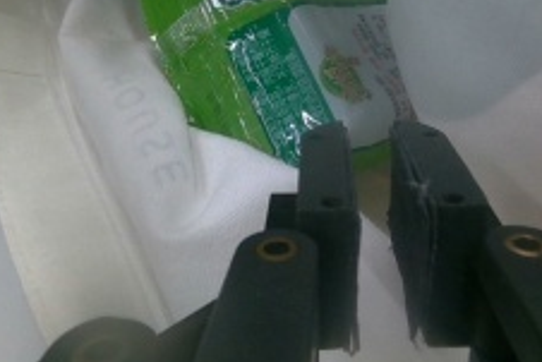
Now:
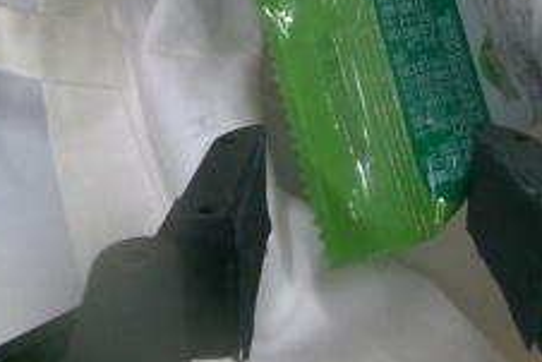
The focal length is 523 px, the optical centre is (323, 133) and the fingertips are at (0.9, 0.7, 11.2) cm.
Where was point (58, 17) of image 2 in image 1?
out of view
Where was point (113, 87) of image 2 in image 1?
[43, 76]
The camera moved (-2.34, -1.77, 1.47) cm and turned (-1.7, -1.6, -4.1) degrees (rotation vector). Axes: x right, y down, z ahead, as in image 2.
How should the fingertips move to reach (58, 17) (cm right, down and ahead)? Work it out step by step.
In image 1: out of view, so can't triangulate
Depth by eye ≈ 18.5 cm
Right of the camera = (x - centre x) · depth / focal length = (58 - 323) · 18.5 / 523 = -9.4 cm
Down from the camera = (y - centre y) · depth / focal length = (17 - 133) · 18.5 / 523 = -4.1 cm
Offset = (right, down, depth) - fingertips = (-9.4, -4.1, 18.5) - (0.9, 0.7, 11.2) = (-10.3, -4.8, 7.3) cm
Would the fingertips close on that exact spot? no
